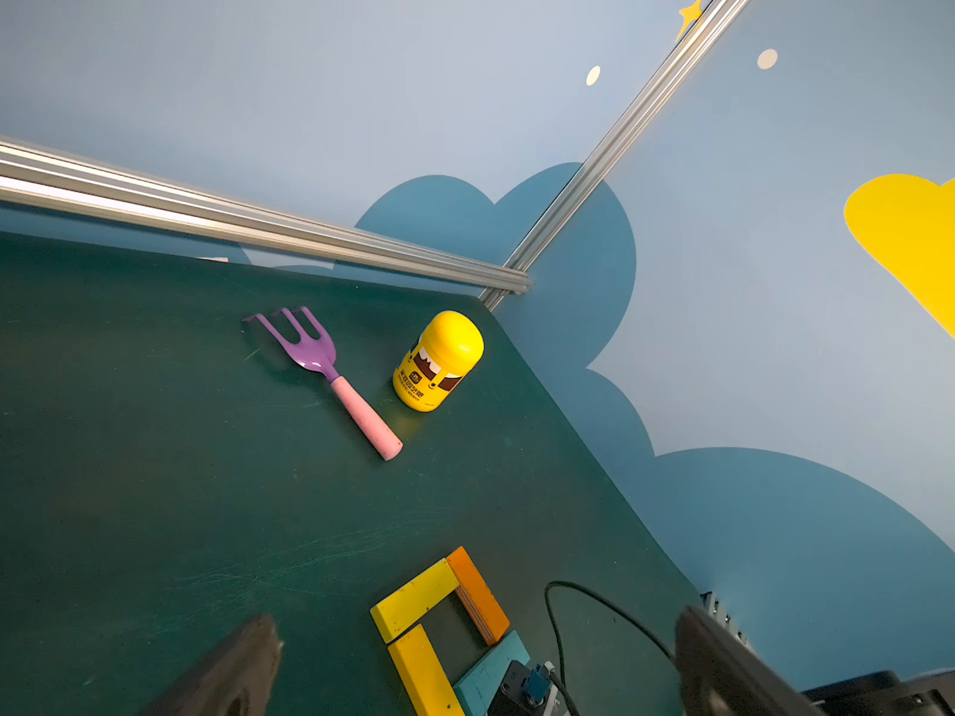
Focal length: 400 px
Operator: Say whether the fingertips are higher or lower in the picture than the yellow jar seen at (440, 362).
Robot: lower
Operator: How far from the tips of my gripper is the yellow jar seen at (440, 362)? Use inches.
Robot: 14.4
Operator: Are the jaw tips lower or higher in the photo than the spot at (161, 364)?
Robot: lower
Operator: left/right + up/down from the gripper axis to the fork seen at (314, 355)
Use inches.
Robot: left 6.7, down 3.2
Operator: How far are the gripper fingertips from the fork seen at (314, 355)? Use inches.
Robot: 14.9
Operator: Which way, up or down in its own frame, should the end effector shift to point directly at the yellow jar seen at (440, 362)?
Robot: down
